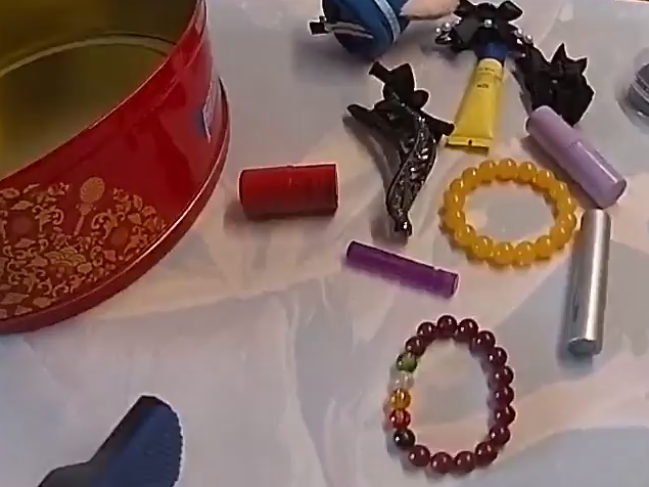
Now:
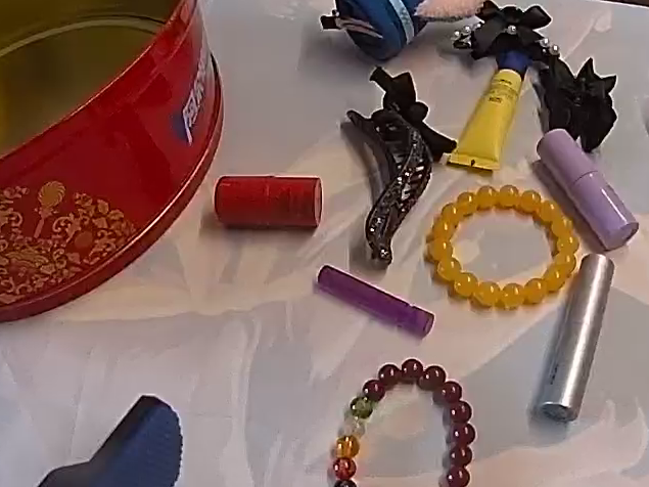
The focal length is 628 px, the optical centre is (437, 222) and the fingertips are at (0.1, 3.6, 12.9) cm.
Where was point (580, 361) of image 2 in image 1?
[595, 303]
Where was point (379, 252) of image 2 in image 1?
[401, 225]
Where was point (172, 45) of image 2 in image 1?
[191, 51]
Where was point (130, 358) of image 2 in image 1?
[174, 346]
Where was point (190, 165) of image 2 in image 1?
[208, 163]
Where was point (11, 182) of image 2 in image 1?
[55, 179]
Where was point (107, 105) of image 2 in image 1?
[137, 107]
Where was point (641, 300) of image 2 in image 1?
[638, 248]
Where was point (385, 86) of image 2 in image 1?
[384, 79]
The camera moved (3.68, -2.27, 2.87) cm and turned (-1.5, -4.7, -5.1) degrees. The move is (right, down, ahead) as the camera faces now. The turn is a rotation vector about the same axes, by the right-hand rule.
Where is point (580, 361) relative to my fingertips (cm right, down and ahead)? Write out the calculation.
In image 1: (595, 303)
Lens distortion: small
With the camera's turn undone = (595, 303) rotated by (1.5, 4.7, 5.1) degrees = (643, 304)
Shift in x = 643 − 580 = 63 px
Pixels from centre = 643 − 437 = 206 px
Depth = (focal length × move right − pixels from centre × move ahead) ÷ shift = (628 × 3.68 − 206 × 2.87) ÷ 63 = (2311.04 − 591.22) ÷ 63 = 1719.82 ÷ 63 = 27.3 cm
Right of the camera ≈ 6.4 cm
Down from the camera ≈ 6.3 cm
Offset = (right, down, depth) − fingertips = (6.4, 6.3, 27.3) − (0.1, 3.6, 12.9) = (6.3, 2.7, 14.4) cm
Is that point where the fingertips would close? no
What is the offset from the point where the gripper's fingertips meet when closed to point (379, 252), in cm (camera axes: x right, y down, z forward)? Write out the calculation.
In image 1: (401, 225)
Lens distortion: small
With the camera's turn undone = (401, 225) rotated by (1.5, 4.7, 5.1) degrees = (453, 208)
Shift in x = 453 − 379 = 74 px
Pixels from centre = 453 − 437 = 16 px
Depth = (focal length × move right − pixels from centre × move ahead) ÷ shift = (628 × 3.68 − 16 × 2.87) ÷ 74 = (2311.04 − 45.92) ÷ 74 = 2265.12 ÷ 74 = 30.6 cm
Right of the camera = (x − centre x) × depth ÷ focal length = (379 − 437) × 30.6 ÷ 628 = -2.8 cm
Down from the camera = (y − centre y) × depth ÷ focal length = (252 − 222) × 30.6 ÷ 628 = 1.5 cm
Offset = (right, down, depth) − fingertips = (-2.8, 1.5, 30.6) − (0.1, 3.6, 12.9) = (-2.9, -2.1, 17.7) cm
Is that point where the fingertips would close? no
